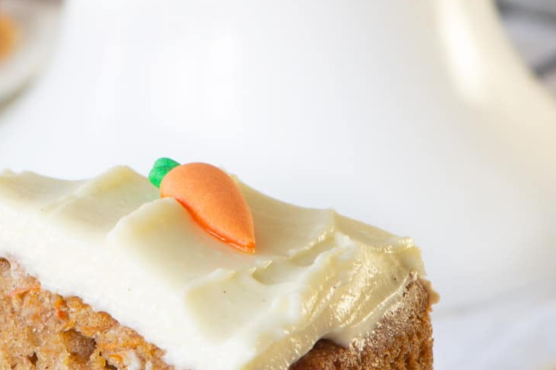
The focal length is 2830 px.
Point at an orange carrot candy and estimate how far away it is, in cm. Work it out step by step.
Location: (207, 199)
Endpoints: (159, 159), (254, 238)
Apparent size = sqrt((254 - 159)^2 + (238 - 159)^2) = 124 px
True size ≈ 1.9 cm
Depth = focal length * true size / apparent size = 2830 * 1.9 / 124 = 43.4 cm
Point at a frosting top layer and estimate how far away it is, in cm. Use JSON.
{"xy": [189, 270], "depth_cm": 42.1}
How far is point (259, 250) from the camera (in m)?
0.434
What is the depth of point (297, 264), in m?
0.431
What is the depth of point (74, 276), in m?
0.429
